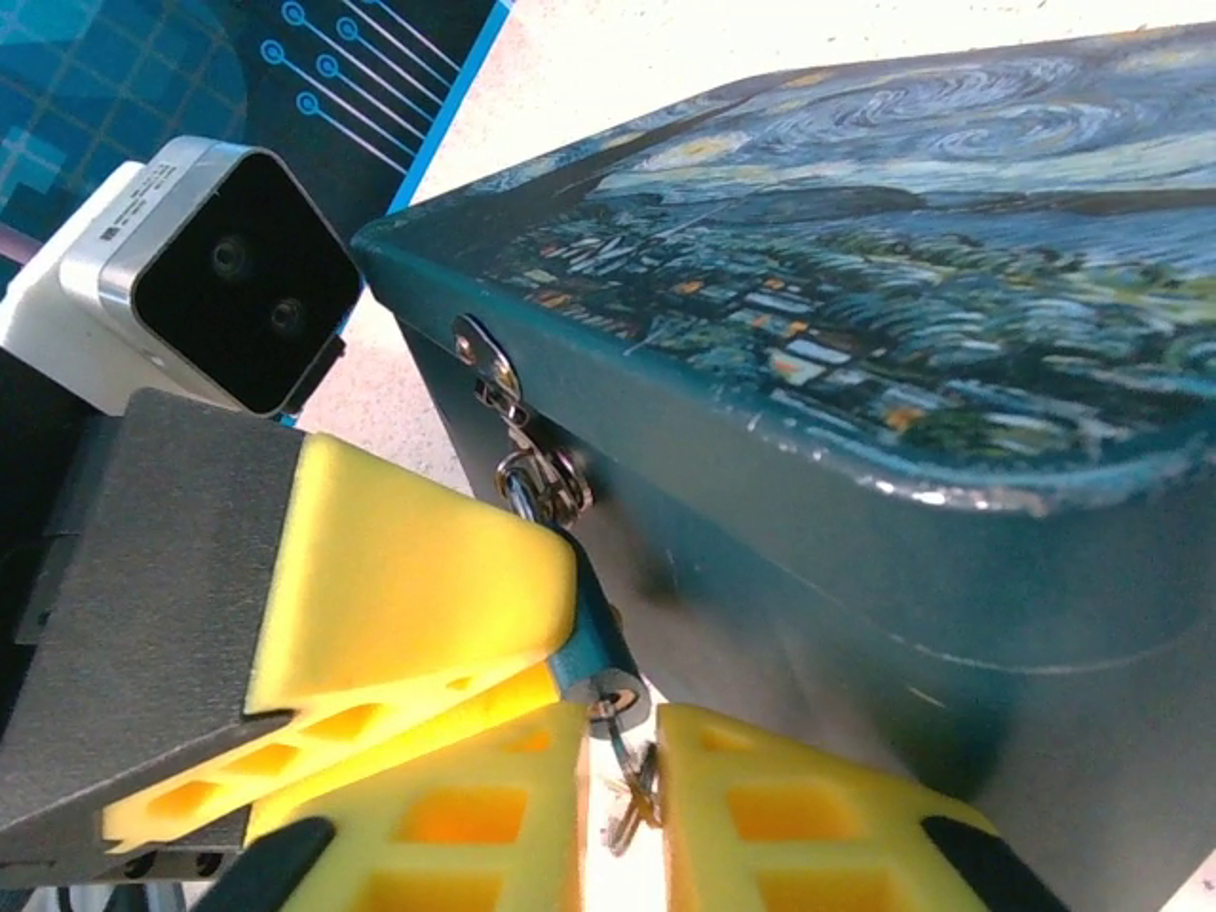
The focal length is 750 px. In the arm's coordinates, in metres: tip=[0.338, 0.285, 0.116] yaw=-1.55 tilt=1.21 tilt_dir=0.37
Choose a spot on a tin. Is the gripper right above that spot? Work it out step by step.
Tin: pixel (855, 380)
Spot straight below the gripper: (639, 744)
Error right in the image ≈ 0.047 m
Error up in the image ≈ 0.016 m
Image right, in the arm's axes = (cos(yaw), sin(yaw)) = (cos(-1.55), sin(-1.55)) = (0.021, -1.000)
Image up, in the arm's axes = (-sin(yaw), cos(yaw)) = (1.000, 0.021)
Move = error right × image right + error up × image up = 0.047 × (0.021, -1.000) + 0.016 × (1.000, 0.021) = (0.017, -0.047) m
Target = tip + move = (0.338, 0.285) + (0.017, -0.047) = (0.355, 0.238) m
Length of the move = √(0.017² + (-0.047)²) = 0.050 m
Lined up (within 0.02 m)? 0.050 ≥ 0.02, so no
